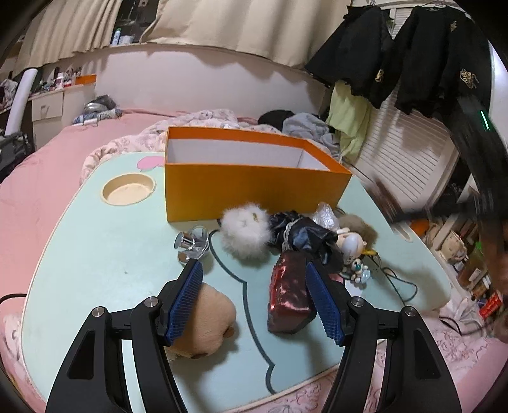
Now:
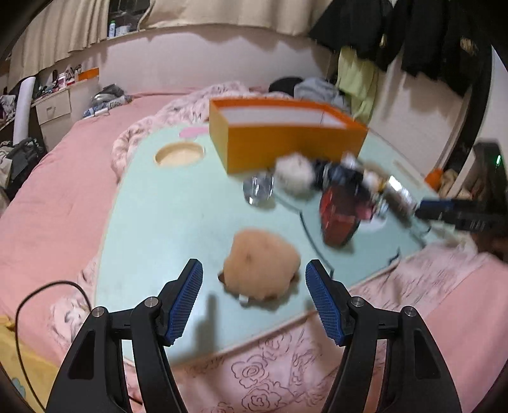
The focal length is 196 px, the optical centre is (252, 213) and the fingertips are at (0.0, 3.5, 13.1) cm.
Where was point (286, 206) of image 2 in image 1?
[228, 273]
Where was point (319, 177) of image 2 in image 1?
[279, 236]
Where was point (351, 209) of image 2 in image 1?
[308, 293]
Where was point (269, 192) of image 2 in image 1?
[206, 254]
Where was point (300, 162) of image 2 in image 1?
[255, 216]
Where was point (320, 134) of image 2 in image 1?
[295, 178]
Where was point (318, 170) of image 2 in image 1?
[279, 227]
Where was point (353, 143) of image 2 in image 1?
[333, 190]
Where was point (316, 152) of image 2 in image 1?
[286, 199]
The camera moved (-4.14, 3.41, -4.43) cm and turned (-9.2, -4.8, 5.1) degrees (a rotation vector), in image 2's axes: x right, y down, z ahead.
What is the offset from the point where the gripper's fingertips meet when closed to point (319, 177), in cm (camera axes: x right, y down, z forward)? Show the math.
In image 1: (279, 236)
Lens distortion: too large to triangulate
Estimated depth ≈ 22.8 cm
Right of the camera ≈ 8.2 cm
Down from the camera ≈ -4.4 cm
Offset = (right, down, depth) − fingertips = (8.2, -4.4, 22.8) − (0.0, 3.5, 13.1) = (8.2, -7.9, 9.7) cm
Would closing now pinch that exact spot? no
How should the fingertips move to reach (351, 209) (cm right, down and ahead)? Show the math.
In image 1: (308, 293)
Lens distortion: too large to triangulate
Estimated depth ≈ 16.5 cm
Right of the camera ≈ 9.2 cm
Down from the camera ≈ -0.3 cm
Offset = (right, down, depth) − fingertips = (9.2, -0.3, 16.5) − (0.0, 3.5, 13.1) = (9.2, -3.8, 3.4) cm
Would closing now pinch that exact spot? no
